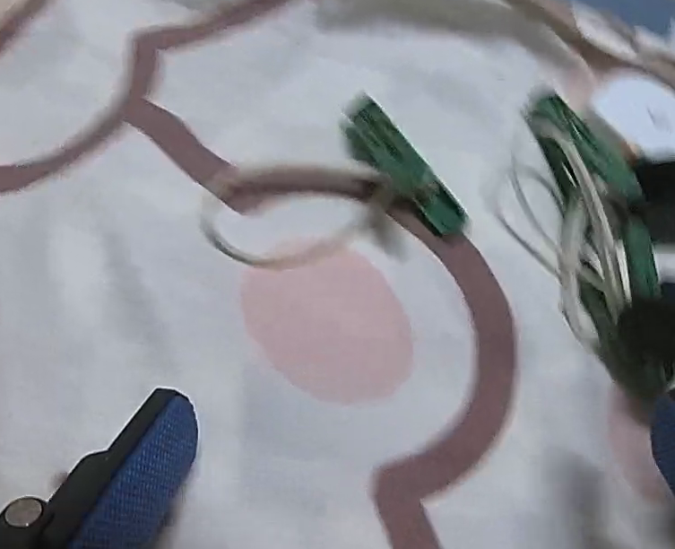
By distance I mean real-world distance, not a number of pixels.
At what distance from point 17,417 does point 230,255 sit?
0.07 metres

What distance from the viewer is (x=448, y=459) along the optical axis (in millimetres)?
128

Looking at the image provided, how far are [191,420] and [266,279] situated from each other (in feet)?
0.14

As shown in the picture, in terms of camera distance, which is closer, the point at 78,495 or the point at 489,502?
the point at 78,495

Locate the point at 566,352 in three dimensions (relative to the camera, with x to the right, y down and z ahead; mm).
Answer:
(65, 23, 147)

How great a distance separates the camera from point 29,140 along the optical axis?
0.498ft

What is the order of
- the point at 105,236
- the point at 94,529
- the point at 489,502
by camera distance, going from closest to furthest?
the point at 94,529
the point at 489,502
the point at 105,236

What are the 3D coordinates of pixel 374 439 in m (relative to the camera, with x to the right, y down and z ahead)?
(0.008, 0.040, 0.129)

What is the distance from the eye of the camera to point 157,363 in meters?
0.13

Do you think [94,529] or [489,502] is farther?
[489,502]

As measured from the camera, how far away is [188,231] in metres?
0.15

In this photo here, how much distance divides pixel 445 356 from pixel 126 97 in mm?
126

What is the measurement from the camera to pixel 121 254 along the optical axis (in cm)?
14.2

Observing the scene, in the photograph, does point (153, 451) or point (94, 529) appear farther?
point (153, 451)

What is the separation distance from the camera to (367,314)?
0.476ft

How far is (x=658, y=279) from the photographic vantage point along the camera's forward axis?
0.17 m

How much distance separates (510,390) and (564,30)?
144 millimetres

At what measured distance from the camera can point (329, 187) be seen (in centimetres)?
16.0

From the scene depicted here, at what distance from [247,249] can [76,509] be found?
0.280 ft

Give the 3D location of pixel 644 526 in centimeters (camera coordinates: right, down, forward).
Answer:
(8.0, 7.1, 12.2)

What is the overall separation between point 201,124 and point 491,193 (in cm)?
9.4

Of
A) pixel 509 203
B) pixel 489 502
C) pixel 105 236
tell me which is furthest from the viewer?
pixel 509 203

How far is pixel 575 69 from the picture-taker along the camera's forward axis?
0.650 ft
